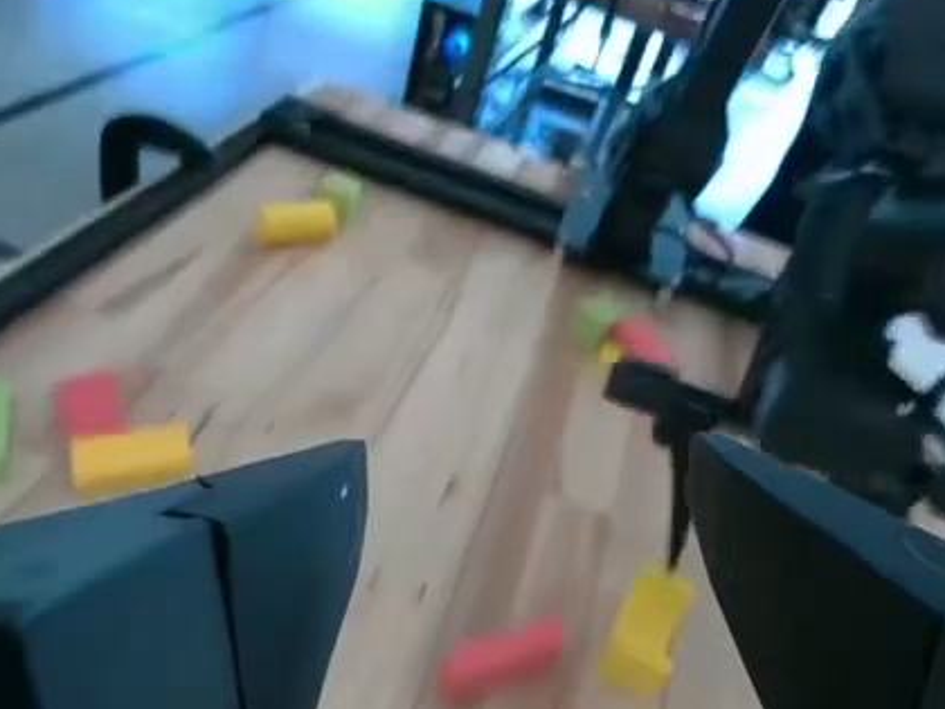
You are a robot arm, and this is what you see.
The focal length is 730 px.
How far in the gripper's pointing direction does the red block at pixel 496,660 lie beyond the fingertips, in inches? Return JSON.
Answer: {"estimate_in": 7.0}
